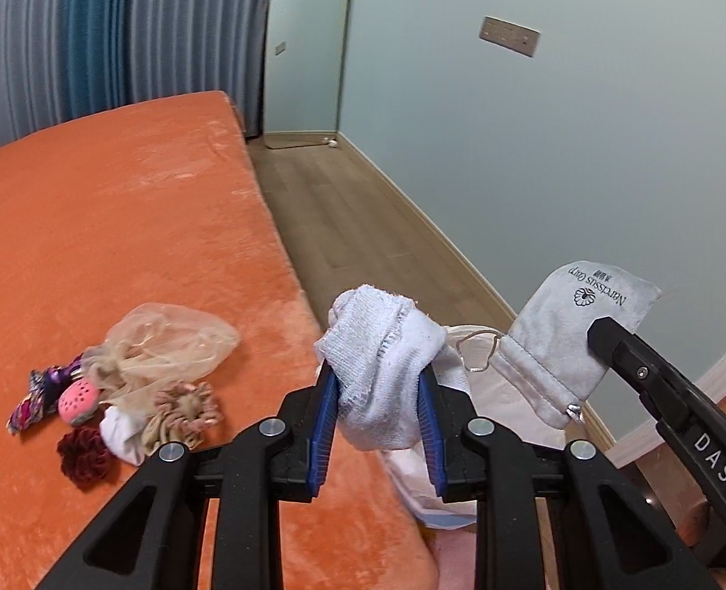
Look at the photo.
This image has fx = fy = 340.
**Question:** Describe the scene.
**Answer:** A gripper holds a bunched white cloth beside a bed with a plush orange cover, while another gripper at the right holds a small grey pouch. Scrunchies and other small soft items lie in a pile on the bed. Behind them are a wooden floor, a pale wall and blue-grey curtains.

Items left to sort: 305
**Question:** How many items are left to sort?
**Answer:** There are 305 items left to sort.

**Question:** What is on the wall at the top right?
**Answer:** A switch or socket plate

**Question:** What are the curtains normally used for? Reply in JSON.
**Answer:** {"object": "curtains", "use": "covering a window to block light and give privacy"}

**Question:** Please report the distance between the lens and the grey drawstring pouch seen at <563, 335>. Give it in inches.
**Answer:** Roughly 6.4 in.

